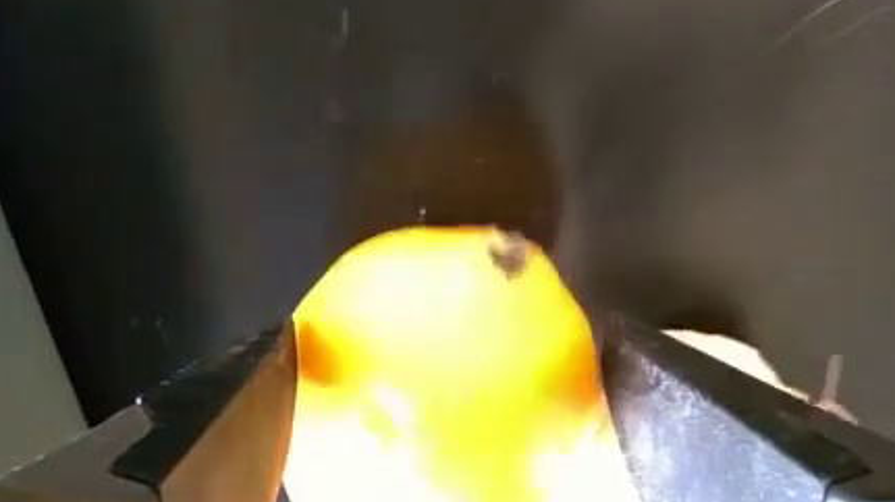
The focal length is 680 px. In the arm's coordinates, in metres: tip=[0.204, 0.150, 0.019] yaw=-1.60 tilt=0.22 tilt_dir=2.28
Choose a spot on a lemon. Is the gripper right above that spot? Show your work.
Lemon: at (445, 399)
Spot straight below the gripper: (458, 352)
Gap right in the image ≈ 0.000 m
Gap up in the image ≈ 0.004 m
Image right, in the arm's axes = (cos(yaw), sin(yaw)) = (cos(-1.60), sin(-1.60)) = (-0.029, -1.000)
Image up, in the arm's axes = (-sin(yaw), cos(yaw)) = (1.000, -0.029)
Move = gap right * image right + gap up * image up = 0.000 * (-0.029, -1.000) + 0.004 * (1.000, -0.029) = (0.004, 0.000) m
Goal = tip + move = (0.204, 0.150) + (0.004, 0.000) = (0.208, 0.150) m
Length of the move = sqrt(0.004^2 + 0.000^2) = 0.004 m
Lined up (within 0.02 m)? 0.004 < 0.02, so yes
